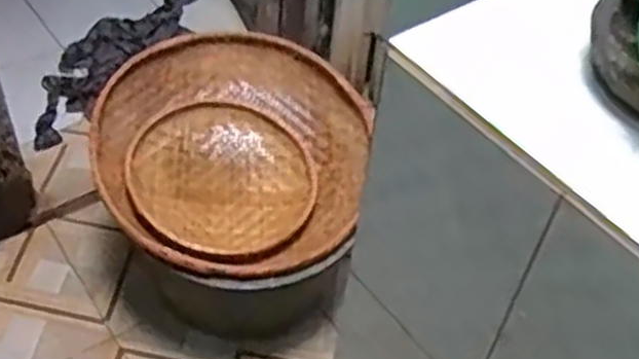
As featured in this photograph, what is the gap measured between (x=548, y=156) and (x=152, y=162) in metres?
0.94

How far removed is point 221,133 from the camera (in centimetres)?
166.0

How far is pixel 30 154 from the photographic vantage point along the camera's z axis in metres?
1.89

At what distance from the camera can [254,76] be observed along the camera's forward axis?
1747mm

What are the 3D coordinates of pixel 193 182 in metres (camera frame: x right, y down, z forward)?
(-0.256, 0.006, 1.586)

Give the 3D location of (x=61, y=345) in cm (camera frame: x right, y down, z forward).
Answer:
(-53.8, 34.6, 160.1)

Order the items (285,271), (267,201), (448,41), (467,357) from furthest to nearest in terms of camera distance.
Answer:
1. (267,201)
2. (285,271)
3. (467,357)
4. (448,41)

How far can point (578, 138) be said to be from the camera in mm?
830

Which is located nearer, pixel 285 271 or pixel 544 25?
pixel 544 25

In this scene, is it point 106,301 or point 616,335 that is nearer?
point 616,335

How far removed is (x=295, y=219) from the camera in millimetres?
1566

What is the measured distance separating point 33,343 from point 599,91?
1.22 m

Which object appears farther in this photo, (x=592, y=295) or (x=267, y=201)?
(x=267, y=201)

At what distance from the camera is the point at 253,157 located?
1650mm

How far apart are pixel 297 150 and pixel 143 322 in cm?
49.1

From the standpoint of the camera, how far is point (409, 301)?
1073 mm

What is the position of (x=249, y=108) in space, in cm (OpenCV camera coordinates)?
(-15.5, -15.4, 171.4)

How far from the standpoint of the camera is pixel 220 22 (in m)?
2.46

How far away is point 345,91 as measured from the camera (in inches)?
67.20

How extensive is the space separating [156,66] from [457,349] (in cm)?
92.8

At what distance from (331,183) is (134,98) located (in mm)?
447

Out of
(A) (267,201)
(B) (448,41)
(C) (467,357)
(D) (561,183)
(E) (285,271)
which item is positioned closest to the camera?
(D) (561,183)

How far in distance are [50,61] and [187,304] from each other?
34.76 inches
